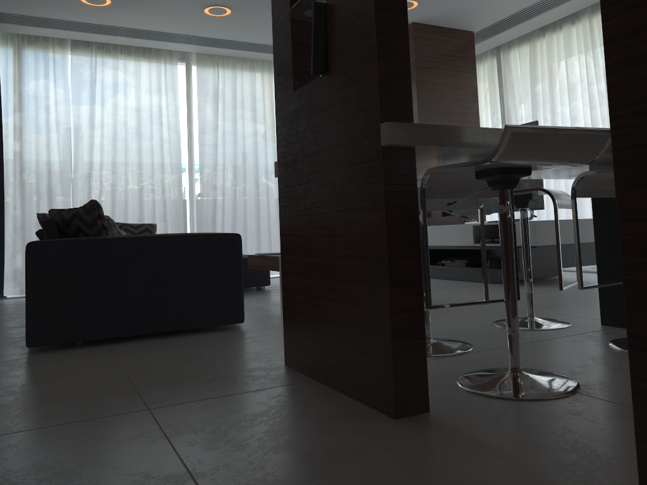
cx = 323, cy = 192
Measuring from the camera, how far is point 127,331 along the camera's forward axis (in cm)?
264

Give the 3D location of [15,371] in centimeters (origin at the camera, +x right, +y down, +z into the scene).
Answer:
(-119, 69, 215)

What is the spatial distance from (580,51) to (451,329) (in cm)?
412

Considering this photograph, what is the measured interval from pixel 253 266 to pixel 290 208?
7.09 feet

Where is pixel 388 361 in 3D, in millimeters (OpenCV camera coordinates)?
(167, 436, 1439)

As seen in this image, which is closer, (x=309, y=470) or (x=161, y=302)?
(x=309, y=470)

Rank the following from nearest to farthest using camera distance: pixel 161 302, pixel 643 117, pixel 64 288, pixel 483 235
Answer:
pixel 643 117
pixel 483 235
pixel 64 288
pixel 161 302

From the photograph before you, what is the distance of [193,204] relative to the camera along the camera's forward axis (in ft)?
20.6

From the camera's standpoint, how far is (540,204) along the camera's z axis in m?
4.36

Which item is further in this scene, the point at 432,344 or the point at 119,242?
the point at 119,242

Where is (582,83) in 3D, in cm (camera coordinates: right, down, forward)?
(259, -110, 557)

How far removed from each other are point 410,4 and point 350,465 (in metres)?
4.66

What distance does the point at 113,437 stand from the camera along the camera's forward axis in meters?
1.37

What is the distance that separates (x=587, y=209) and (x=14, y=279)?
567 centimetres

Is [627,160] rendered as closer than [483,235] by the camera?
Yes

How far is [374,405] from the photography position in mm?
1500

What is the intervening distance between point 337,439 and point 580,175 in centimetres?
146

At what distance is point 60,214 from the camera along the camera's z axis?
2867 millimetres

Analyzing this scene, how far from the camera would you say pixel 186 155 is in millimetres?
6310

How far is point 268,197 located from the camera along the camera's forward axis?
6.53m

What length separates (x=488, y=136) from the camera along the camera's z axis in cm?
159

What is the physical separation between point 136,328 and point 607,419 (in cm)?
205

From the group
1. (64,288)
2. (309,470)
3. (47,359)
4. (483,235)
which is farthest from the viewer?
(64,288)
